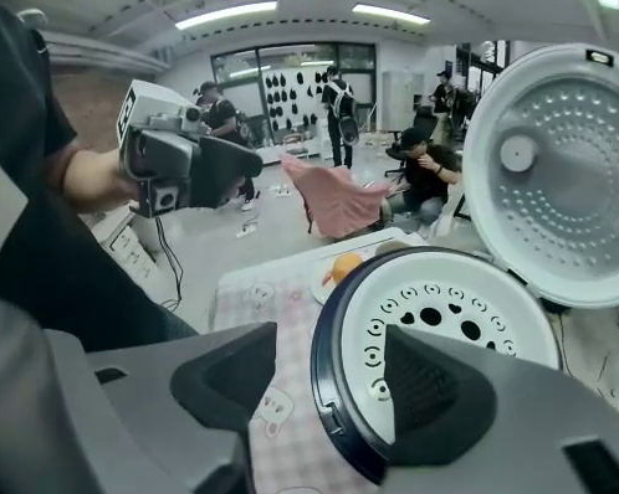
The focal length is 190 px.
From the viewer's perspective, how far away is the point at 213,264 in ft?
5.984

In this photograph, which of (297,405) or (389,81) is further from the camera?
(389,81)

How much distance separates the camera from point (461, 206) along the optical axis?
165.2 centimetres

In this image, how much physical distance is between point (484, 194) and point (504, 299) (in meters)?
0.137

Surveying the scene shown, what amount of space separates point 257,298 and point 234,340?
17.12 inches

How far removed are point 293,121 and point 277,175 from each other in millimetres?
1396

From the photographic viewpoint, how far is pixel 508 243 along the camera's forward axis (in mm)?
159

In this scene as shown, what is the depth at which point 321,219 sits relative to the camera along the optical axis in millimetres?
1314

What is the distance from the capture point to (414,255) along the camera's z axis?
22.0cm

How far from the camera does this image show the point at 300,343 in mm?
377

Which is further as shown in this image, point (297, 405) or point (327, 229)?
point (327, 229)

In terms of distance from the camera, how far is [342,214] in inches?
48.96

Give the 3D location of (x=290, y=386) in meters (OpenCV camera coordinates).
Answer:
(-0.042, 0.264, 0.315)

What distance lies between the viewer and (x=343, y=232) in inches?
53.07

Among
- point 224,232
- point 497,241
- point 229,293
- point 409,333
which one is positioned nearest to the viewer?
point 409,333

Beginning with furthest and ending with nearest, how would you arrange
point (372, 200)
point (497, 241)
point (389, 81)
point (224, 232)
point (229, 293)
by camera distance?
1. point (389, 81)
2. point (224, 232)
3. point (372, 200)
4. point (229, 293)
5. point (497, 241)

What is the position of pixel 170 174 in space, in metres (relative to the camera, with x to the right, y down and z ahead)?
(-0.119, -0.059, 0.137)

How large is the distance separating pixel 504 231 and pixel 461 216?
6.871 ft

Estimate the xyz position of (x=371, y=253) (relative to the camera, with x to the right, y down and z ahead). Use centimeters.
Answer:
(17.7, 2.1, 52.2)

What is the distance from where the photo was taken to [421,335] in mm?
67

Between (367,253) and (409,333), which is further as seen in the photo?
(367,253)

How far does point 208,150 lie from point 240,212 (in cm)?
253.9

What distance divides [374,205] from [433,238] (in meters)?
0.740
